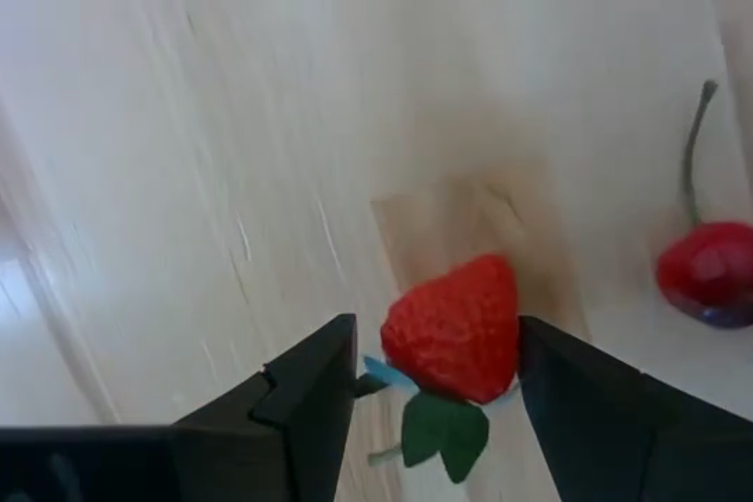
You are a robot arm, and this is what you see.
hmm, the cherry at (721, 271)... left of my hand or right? right
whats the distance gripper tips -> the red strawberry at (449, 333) 0.5 in
